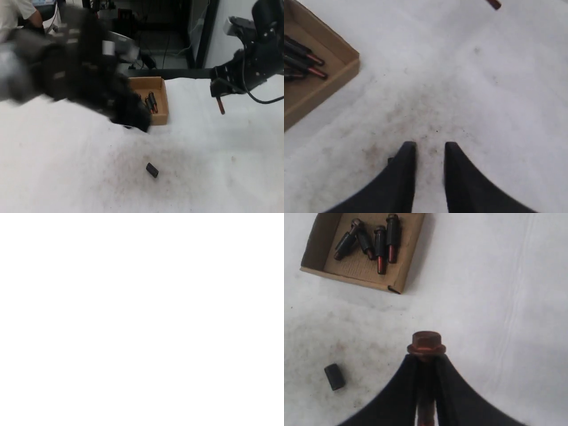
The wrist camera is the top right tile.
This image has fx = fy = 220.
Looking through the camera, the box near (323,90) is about 10in away.
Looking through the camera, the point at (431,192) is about 11in away.
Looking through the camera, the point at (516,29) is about 16in away.
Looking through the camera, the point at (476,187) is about 3in away.
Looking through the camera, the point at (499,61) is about 15in away.
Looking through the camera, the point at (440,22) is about 15in away.
